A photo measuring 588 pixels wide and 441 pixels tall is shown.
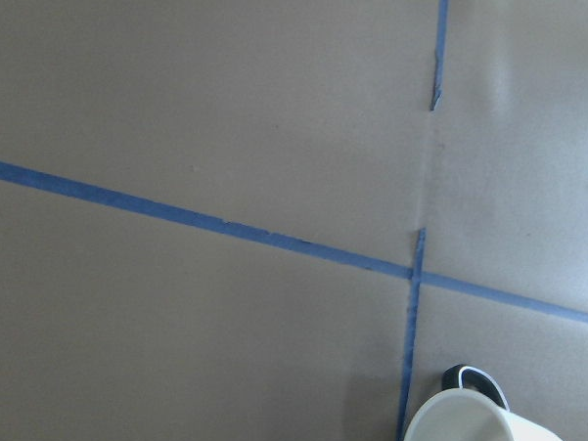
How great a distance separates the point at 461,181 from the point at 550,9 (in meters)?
0.27

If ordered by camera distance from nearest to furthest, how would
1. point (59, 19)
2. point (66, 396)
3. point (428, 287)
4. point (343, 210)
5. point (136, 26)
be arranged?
point (66, 396), point (59, 19), point (136, 26), point (343, 210), point (428, 287)

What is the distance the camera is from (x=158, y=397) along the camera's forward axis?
270mm

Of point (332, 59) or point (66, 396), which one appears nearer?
point (66, 396)

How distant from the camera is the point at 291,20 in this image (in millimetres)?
351

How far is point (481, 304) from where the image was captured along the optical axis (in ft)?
1.31

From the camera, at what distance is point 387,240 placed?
0.36 meters

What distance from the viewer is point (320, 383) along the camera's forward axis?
1.045 feet

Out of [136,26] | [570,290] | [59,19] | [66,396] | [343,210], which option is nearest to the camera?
[66,396]

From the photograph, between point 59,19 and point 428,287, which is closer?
point 59,19

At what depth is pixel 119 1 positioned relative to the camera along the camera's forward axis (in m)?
0.29

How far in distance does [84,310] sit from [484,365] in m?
0.32

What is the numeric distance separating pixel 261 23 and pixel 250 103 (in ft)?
0.21

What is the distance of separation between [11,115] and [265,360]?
0.700ft

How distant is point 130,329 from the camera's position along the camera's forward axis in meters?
0.27

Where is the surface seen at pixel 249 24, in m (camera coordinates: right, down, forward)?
(-0.032, -0.144, 0.334)

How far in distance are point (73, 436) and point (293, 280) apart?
16.0cm

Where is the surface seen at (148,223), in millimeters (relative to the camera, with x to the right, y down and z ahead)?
(-90, 2, 282)

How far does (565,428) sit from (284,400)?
298 mm

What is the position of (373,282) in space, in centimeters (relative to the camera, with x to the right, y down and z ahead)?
(6.1, 4.8, 35.1)

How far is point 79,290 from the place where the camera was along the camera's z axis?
0.26 metres

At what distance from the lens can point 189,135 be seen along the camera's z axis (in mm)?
302

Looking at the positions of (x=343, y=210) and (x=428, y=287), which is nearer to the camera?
(x=343, y=210)
